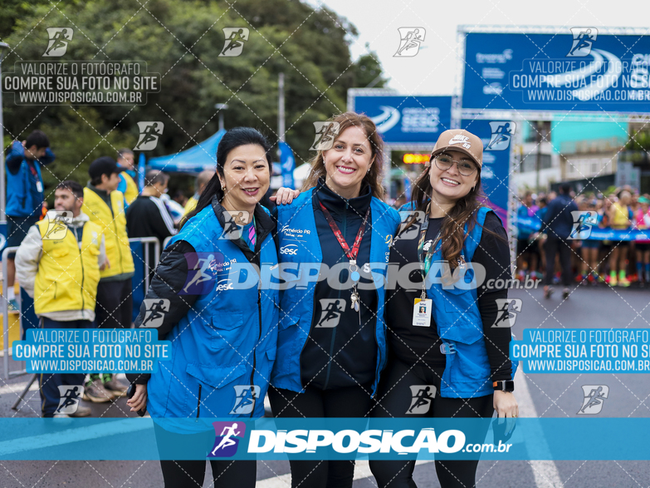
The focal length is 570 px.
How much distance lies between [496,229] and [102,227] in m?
3.85

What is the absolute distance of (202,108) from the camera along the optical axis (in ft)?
91.2

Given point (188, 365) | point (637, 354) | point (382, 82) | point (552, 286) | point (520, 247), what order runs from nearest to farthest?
1. point (188, 365)
2. point (637, 354)
3. point (552, 286)
4. point (520, 247)
5. point (382, 82)

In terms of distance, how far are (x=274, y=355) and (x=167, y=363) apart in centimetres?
46

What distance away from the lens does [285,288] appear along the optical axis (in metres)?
2.58

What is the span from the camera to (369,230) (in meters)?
2.65

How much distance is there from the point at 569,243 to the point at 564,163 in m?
42.2

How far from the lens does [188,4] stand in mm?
32075

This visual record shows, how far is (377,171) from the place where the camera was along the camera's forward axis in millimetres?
2846

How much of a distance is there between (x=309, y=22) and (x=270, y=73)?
9.68 meters

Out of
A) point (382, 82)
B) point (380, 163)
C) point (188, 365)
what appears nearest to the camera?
point (188, 365)

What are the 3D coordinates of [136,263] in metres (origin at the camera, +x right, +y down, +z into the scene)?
(-2.19, 0.23, 6.72)

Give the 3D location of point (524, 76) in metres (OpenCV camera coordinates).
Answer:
(2.77, -2.33, 7.90)

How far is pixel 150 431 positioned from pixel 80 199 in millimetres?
1905

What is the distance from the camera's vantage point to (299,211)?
2668 millimetres

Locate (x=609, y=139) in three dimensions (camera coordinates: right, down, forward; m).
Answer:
(22.18, -8.15, 44.07)

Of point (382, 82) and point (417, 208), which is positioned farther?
point (382, 82)

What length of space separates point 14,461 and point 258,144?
112 inches

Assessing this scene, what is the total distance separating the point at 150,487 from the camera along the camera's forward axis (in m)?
3.56

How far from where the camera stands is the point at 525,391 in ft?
17.7

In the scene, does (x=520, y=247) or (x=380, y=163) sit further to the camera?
(x=520, y=247)

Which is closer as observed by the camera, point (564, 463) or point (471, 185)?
point (471, 185)

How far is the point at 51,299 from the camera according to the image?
443 centimetres
